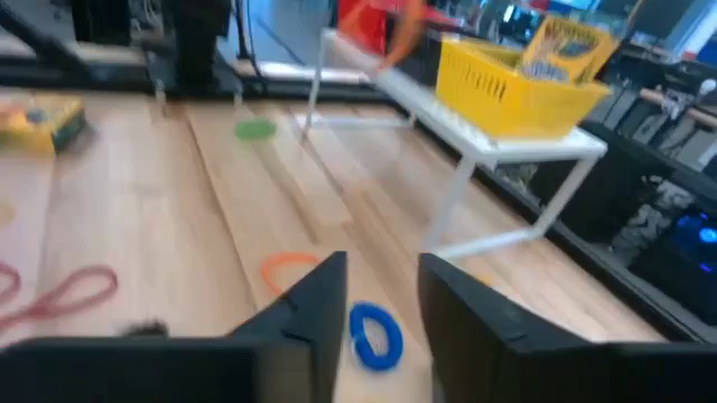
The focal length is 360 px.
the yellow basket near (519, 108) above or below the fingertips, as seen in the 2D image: above
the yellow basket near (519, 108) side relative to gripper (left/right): right
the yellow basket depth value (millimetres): 307
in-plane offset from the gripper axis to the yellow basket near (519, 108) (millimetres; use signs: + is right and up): [129, 25]
